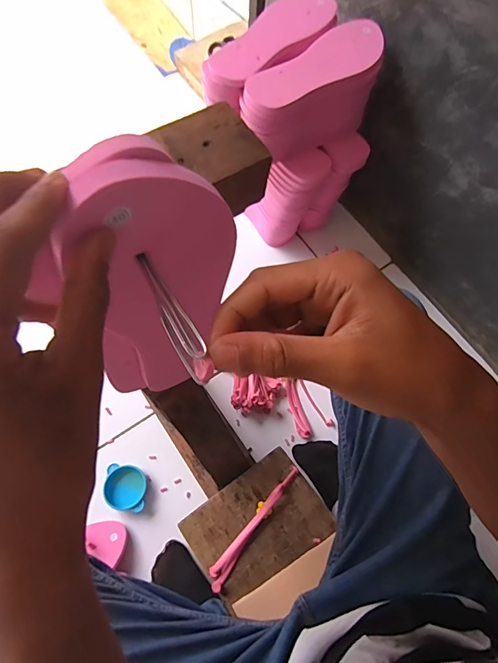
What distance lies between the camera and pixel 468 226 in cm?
67.3

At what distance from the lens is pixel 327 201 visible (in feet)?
2.57

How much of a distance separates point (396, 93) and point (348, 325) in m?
0.66

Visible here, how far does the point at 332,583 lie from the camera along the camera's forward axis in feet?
1.33

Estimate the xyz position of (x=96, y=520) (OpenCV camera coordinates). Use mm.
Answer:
(-250, 310, 637)

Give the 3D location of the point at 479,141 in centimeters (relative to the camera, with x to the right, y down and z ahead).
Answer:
(34.6, -28.6, 58.3)

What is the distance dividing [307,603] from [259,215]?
67.9 cm

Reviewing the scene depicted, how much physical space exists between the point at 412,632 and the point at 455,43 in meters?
0.72

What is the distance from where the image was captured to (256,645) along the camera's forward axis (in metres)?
0.38

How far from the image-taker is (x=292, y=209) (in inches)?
28.56

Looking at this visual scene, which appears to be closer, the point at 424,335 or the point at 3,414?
the point at 3,414

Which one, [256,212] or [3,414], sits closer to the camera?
[3,414]

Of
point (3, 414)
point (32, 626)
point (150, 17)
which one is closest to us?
point (3, 414)

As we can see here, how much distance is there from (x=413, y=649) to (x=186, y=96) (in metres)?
1.21

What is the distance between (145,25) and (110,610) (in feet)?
5.46

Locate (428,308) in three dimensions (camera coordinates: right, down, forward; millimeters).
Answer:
(386, -49, 838)

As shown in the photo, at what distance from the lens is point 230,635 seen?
402 mm

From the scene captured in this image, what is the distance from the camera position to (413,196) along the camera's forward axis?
2.433 ft

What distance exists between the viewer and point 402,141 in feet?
2.29

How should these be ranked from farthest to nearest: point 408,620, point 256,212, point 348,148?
point 256,212
point 348,148
point 408,620

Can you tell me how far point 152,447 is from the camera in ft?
2.32

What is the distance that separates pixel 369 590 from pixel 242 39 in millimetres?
739

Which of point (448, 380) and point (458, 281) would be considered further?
point (458, 281)
